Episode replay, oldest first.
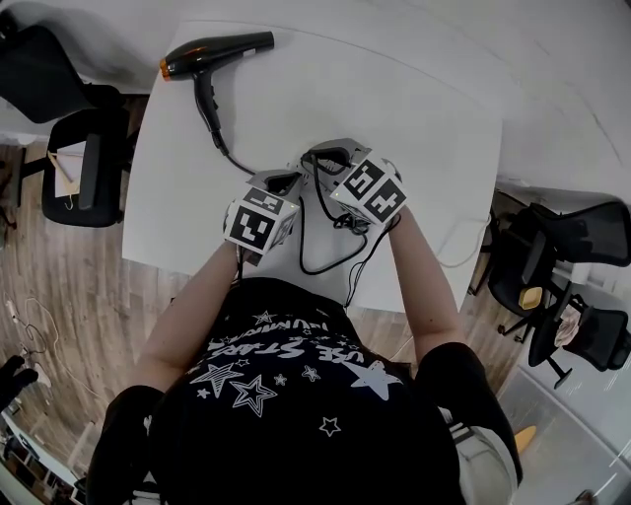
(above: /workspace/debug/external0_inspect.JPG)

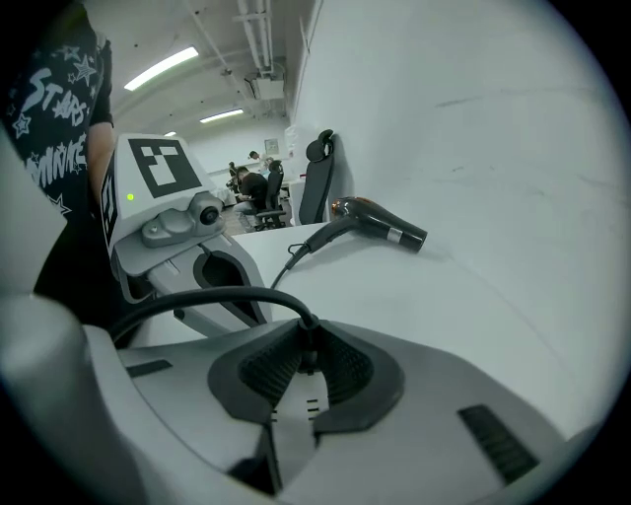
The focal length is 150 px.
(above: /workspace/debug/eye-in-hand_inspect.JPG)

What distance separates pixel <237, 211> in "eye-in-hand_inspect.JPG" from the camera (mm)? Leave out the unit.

2218

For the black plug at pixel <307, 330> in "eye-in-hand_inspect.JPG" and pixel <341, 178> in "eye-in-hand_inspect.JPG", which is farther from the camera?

pixel <341, 178> in "eye-in-hand_inspect.JPG"

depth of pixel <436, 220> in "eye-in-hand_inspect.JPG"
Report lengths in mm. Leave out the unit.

272

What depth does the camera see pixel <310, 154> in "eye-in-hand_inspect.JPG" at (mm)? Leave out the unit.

914

